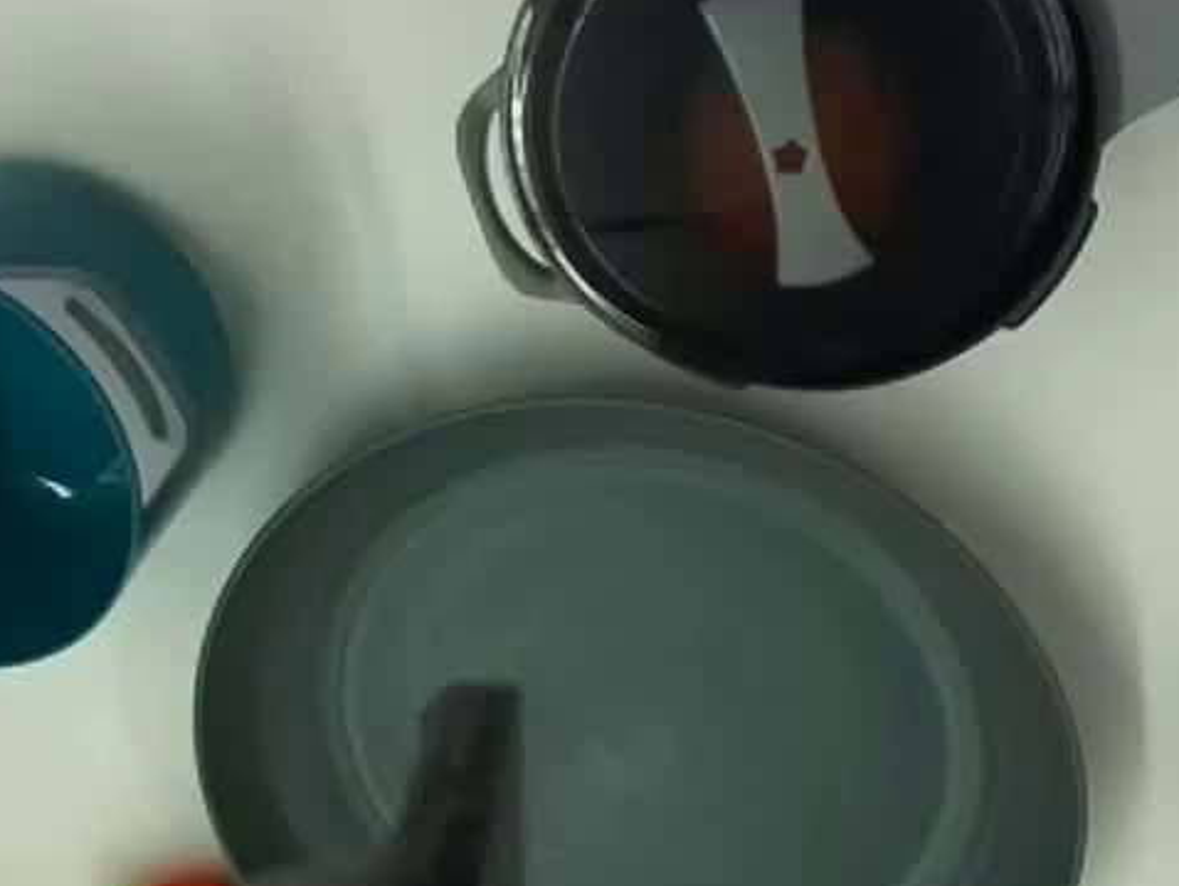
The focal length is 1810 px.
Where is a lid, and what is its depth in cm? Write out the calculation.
Location: (802, 104)
Edge pixels: (511, 106), (1086, 106)
Size in the image = 1086 - 511 = 575 px
Real size: about 11.0 cm
Depth = focal length * real size / size in the image = 1810 * 11.0 / 575 = 34.6 cm
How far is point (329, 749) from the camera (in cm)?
53.7
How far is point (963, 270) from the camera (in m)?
0.362
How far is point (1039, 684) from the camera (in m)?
0.476
